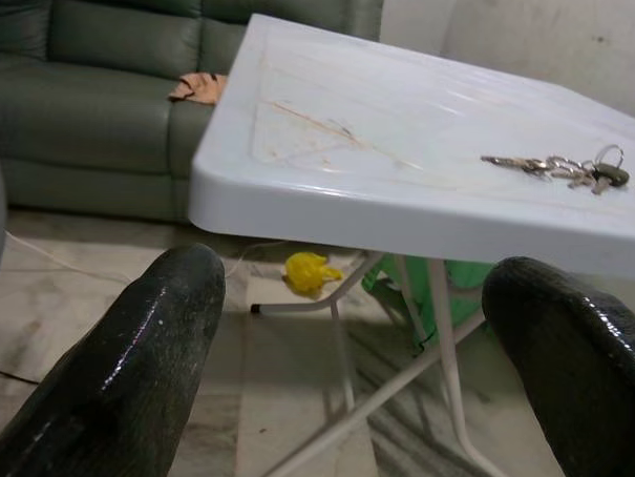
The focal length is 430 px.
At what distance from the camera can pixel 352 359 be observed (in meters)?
1.125

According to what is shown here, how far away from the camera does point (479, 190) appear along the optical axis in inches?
13.81

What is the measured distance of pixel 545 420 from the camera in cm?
7.8

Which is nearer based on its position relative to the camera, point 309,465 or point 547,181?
point 547,181

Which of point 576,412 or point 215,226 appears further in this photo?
point 215,226

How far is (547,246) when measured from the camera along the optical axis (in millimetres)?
322

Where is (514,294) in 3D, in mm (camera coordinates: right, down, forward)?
(42, 12, 89)

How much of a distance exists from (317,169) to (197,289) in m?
0.242

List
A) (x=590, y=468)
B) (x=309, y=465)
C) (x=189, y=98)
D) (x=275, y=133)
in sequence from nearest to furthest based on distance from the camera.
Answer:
1. (x=590, y=468)
2. (x=275, y=133)
3. (x=309, y=465)
4. (x=189, y=98)

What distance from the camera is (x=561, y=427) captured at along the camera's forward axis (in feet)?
0.242

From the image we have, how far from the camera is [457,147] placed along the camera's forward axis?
1.417 feet

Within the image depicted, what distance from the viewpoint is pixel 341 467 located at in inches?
34.98

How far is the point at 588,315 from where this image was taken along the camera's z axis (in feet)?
0.227

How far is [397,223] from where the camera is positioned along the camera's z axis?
300 millimetres

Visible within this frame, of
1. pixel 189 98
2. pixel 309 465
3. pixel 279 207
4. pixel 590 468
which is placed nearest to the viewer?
pixel 590 468

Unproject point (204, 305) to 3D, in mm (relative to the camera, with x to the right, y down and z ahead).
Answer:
(-23, 14, 87)

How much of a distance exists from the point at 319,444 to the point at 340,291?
373 millimetres

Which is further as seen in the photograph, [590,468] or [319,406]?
[319,406]

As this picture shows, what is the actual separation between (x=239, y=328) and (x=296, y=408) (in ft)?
0.889

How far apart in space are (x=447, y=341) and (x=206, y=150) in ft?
1.742

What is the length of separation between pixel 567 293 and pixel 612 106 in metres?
1.205

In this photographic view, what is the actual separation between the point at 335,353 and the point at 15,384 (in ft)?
2.354

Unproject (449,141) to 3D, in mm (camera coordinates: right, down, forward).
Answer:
(139, -101, 444)
